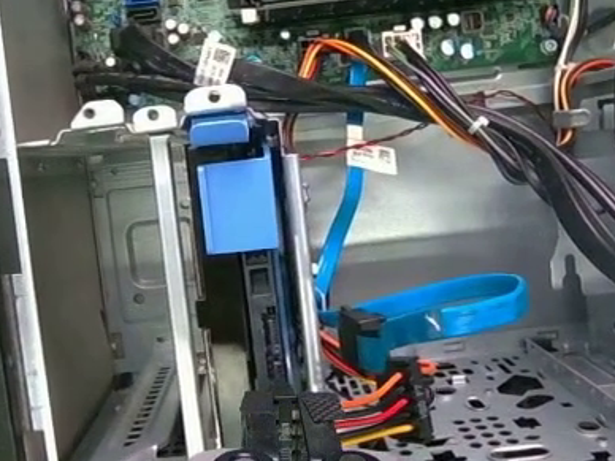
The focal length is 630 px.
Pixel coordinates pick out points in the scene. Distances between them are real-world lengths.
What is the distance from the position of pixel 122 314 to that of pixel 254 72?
0.16m

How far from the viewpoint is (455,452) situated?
0.25 metres

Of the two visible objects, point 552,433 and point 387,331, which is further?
point 552,433

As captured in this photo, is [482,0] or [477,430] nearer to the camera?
[477,430]

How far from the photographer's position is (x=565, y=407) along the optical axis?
0.28 metres

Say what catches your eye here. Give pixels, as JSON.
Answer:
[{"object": "blue data cable", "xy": [443, 308]}]

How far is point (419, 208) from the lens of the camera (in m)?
0.35

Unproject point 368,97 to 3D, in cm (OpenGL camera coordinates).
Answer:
(2.6, 5.6, -26.6)

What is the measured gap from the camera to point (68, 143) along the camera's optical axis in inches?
7.33

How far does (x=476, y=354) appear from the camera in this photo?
13.88 inches

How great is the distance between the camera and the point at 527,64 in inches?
12.85

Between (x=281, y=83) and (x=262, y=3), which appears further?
(x=262, y=3)

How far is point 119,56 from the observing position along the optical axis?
283 millimetres

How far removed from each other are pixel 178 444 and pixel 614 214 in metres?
0.18

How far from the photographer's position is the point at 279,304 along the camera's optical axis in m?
0.19

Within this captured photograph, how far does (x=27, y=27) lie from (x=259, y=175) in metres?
0.13

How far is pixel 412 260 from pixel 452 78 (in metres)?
0.10

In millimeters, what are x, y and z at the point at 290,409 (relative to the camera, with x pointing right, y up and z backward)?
(-4, -42, -152)
